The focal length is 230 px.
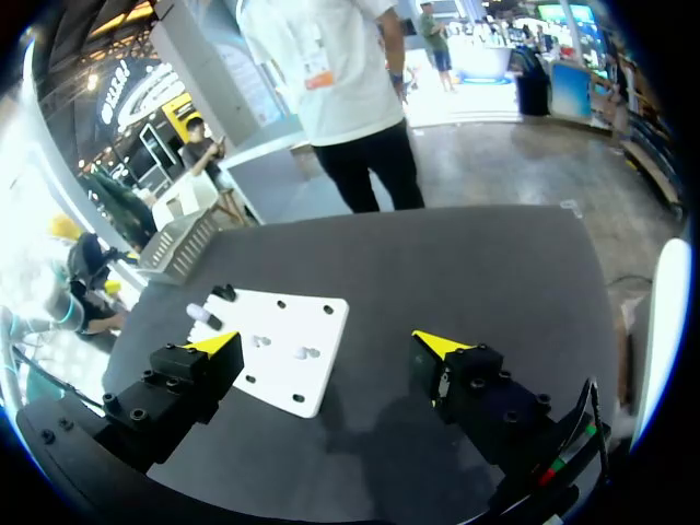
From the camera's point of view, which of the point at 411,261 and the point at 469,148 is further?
the point at 469,148

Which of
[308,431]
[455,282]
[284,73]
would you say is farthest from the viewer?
[284,73]

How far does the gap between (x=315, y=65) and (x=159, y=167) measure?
6.086 metres

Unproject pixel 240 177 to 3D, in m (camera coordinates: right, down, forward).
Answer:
(-0.710, -0.574, 1.536)

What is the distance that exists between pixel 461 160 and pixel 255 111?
8.620 ft

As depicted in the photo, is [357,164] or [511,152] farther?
[511,152]

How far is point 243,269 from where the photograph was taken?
0.444 m

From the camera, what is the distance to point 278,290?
1.214ft

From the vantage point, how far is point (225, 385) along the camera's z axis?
0.259 ft

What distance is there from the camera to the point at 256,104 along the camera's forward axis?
8.416ft

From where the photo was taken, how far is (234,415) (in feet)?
0.798

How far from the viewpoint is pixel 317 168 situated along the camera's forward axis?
7.773 ft

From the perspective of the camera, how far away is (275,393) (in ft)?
0.805

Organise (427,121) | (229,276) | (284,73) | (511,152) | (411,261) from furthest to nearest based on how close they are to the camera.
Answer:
1. (427,121)
2. (511,152)
3. (284,73)
4. (229,276)
5. (411,261)

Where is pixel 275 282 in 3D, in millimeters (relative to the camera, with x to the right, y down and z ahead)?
(-105, 46, 384)

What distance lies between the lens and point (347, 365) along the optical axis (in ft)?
0.813

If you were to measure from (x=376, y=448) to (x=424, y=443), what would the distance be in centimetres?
4.9

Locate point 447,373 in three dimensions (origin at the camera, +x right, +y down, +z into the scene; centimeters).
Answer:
(4.1, 4.4, 7.0)

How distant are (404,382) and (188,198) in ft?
5.778

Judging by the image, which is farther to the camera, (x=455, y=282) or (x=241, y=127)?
(x=241, y=127)

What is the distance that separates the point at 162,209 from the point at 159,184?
14.711ft

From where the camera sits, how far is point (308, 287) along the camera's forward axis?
13.80 inches

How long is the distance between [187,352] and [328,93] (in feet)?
2.421
